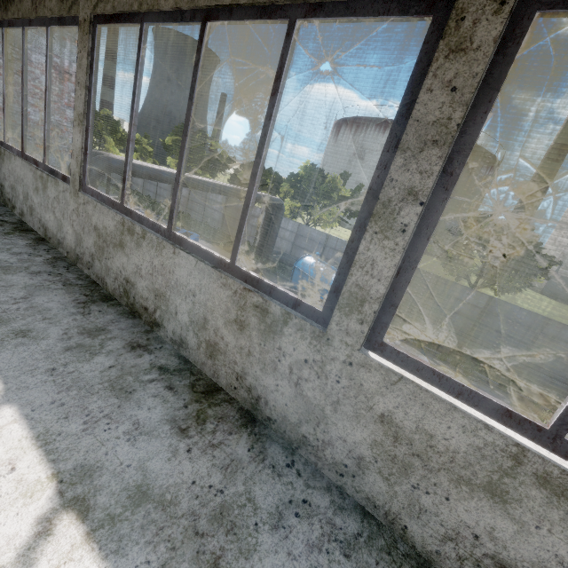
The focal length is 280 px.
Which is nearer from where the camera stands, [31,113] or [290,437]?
[290,437]

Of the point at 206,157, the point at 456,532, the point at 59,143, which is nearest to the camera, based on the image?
the point at 456,532

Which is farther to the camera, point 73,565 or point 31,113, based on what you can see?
point 31,113

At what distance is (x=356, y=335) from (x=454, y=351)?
63.8 feet

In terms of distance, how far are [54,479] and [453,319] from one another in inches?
841

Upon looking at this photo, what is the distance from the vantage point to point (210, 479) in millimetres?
1451

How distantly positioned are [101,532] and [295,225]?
2417cm

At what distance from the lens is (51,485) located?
123 cm

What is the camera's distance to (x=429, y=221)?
1259 mm

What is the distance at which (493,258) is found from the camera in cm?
2103

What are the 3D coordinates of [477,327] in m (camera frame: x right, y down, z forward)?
(12.30, 2.74, 18.09)

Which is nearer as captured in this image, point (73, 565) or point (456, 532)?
point (73, 565)

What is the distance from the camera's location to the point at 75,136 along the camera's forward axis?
2850mm

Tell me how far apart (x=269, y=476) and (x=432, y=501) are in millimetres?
816

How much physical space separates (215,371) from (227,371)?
0.43ft

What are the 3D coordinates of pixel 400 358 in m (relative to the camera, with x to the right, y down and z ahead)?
(0.57, 0.36, 1.39)

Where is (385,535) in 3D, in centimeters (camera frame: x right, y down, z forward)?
(52, 128, 145)

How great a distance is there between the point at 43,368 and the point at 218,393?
110 cm

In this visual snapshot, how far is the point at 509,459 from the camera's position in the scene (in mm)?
1167

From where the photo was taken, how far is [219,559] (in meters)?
1.17

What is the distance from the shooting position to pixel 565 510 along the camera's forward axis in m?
1.09

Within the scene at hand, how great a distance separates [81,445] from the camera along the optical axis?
142cm

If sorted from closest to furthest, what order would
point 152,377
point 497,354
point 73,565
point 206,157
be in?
point 73,565
point 152,377
point 497,354
point 206,157
